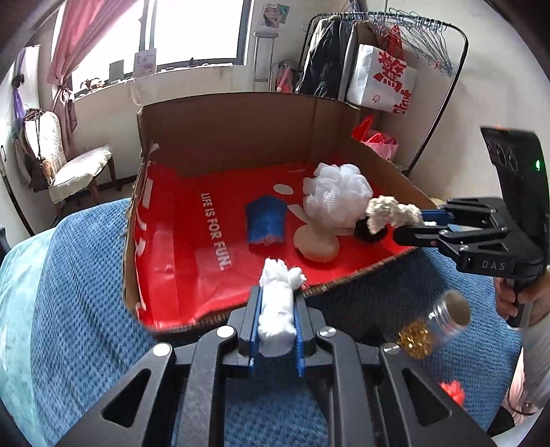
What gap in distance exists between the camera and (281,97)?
0.926 ft

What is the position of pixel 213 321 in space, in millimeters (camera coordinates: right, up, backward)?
(-44, -58, -136)

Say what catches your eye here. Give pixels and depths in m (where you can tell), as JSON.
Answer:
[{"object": "blue cloth roll", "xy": [267, 219], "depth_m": 0.245}, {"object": "white mesh pouf", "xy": [338, 196]}, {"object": "white fluffy wad", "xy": [278, 302], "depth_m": 0.098}, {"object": "glitter jar", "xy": [436, 325], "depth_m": 0.128}, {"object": "cardboard box", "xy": [227, 138], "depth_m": 0.303}]

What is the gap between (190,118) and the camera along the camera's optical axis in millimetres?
254

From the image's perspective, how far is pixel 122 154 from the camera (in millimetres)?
1335

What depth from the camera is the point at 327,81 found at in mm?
789

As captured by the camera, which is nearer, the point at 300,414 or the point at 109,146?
the point at 300,414

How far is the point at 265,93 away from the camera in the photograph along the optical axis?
270 mm

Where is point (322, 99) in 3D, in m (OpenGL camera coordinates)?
(0.082, 0.245, -0.307)

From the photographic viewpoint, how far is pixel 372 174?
333 mm

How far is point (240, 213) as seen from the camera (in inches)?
10.95

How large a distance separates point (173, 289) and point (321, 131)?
358 millimetres

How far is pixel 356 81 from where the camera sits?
2.397 ft

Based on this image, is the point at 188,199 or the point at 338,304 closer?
the point at 338,304

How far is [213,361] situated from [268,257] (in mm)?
170

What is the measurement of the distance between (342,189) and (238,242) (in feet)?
0.448

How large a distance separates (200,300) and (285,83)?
1.743 meters

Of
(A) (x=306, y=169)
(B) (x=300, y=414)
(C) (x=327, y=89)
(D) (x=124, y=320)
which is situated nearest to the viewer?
(B) (x=300, y=414)
